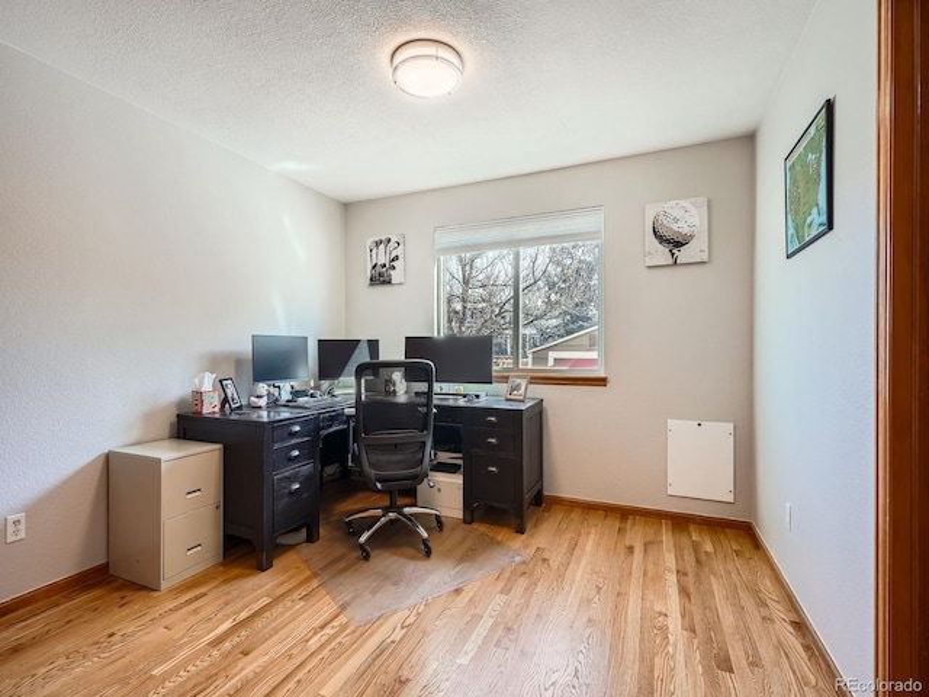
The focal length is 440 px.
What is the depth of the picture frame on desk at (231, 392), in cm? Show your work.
Edges: (225, 377), (236, 410)
Physical size ≈ 22.1 cm
Size in the image = √((236 - 225)² + (410 - 377)²) = 35 px
Distance from the camera = focal length · physical size / size in the image = 440 · 22.1 / 35 = 277.8 cm
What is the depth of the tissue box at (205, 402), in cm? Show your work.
Edges: (191, 402), (219, 402)
Physical size ≈ 16.7 cm
Size in the image = 219 - 191 = 28 px
Distance from the camera = focal length · physical size / size in the image = 440 · 16.7 / 28 = 262.4 cm
